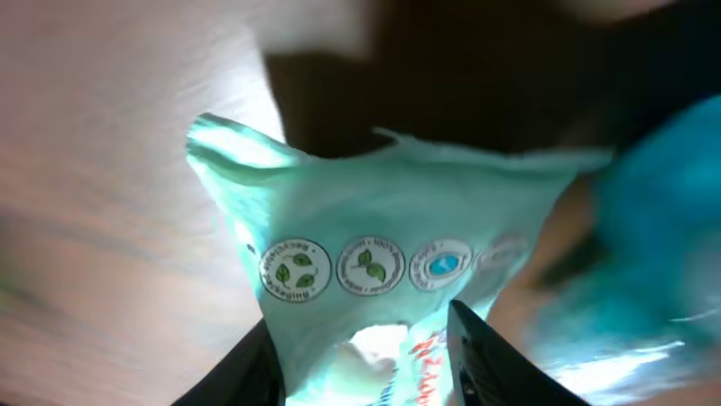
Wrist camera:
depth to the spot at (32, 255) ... 137mm
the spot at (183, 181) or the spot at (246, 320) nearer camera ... the spot at (183, 181)
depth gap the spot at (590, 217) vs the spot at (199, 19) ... 25mm
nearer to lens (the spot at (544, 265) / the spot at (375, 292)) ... the spot at (375, 292)
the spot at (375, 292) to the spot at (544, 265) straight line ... 73mm
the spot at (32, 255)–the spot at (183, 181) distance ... 79mm
